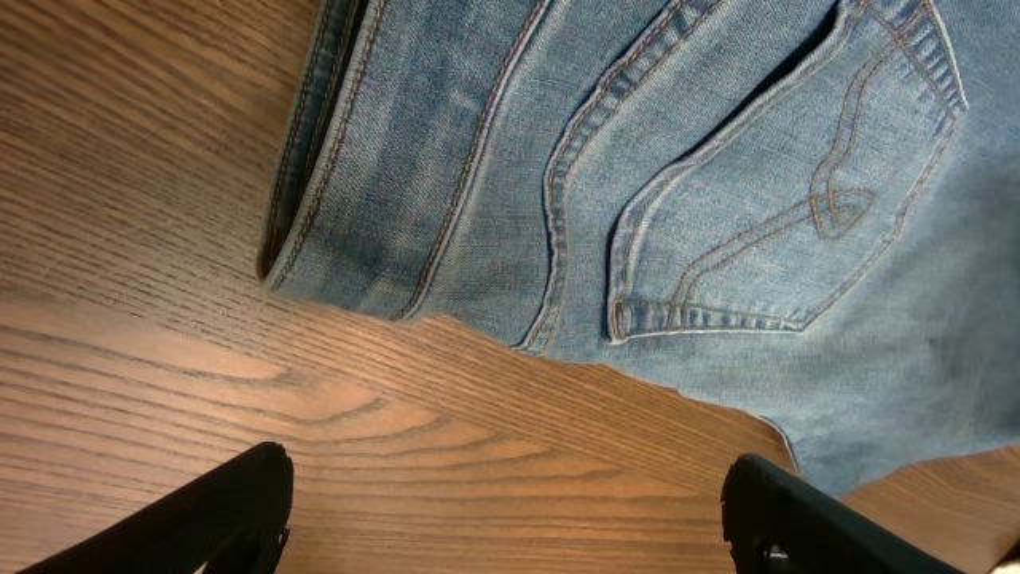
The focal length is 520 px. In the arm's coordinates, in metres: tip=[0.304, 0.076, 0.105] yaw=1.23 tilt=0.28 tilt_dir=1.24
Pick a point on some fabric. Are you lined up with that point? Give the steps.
Fabric: pixel (686, 185)
Where the gripper would land: (425, 250)
Gap right in the image ~ 0.103 m
Gap up in the image ~ 0.020 m
Image right, in the arm's axes = (cos(yaw), sin(yaw)) = (cos(1.23), sin(1.23)) = (0.334, 0.942)
Image up, in the arm's axes = (-sin(yaw), cos(yaw)) = (-0.942, 0.334)
Move = gap right * image right + gap up * image up = 0.103 * (0.334, 0.942) + 0.020 * (-0.942, 0.334) = (0.016, 0.104) m
Goal = tip + move = (0.304, 0.076) + (0.016, 0.104) = (0.320, 0.180) m
Length of the move = sqrt(0.016**2 + 0.104**2) = 0.105 m
Lined up (within 0.02 m)? 0.105 >= 0.02, so no
